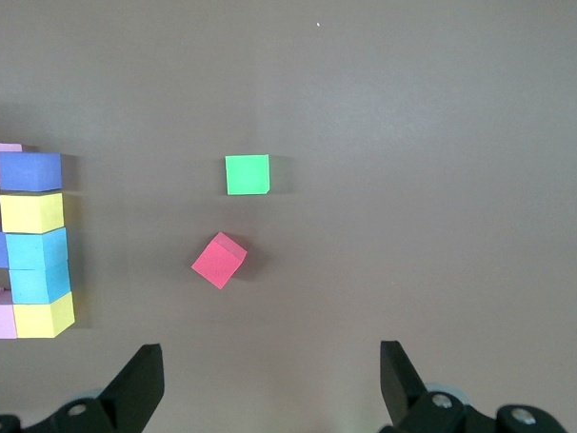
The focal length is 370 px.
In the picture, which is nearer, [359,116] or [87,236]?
[359,116]

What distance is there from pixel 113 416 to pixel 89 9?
67.1 centimetres

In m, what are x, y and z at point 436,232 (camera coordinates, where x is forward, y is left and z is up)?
(0.631, -0.256, -0.028)

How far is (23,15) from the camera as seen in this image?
1.956 ft

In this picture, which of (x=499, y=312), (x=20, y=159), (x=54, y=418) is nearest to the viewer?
(x=54, y=418)

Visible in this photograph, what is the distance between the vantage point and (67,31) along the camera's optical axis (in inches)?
23.53

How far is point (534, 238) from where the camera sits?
24.64 inches

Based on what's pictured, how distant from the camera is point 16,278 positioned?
0.602 meters

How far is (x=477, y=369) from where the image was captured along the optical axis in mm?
673

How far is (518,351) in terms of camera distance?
66.4cm

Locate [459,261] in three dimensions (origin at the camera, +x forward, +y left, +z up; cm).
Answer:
(63.9, -30.0, -7.9)

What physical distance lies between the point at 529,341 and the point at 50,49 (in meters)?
0.971

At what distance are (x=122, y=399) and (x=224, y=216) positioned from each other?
0.527m

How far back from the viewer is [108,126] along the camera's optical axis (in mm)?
621

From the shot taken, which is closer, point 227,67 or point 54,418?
point 54,418

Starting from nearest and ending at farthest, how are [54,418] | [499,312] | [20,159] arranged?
[54,418], [20,159], [499,312]

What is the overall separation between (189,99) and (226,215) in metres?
0.202

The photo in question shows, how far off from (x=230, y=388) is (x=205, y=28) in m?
0.640

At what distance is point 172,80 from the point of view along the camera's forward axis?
1.982 ft

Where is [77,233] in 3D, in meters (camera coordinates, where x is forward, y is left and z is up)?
(0.657, 0.374, -0.030)

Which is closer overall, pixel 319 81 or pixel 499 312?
pixel 319 81

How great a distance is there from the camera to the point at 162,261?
660 mm

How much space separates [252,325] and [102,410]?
0.588 meters
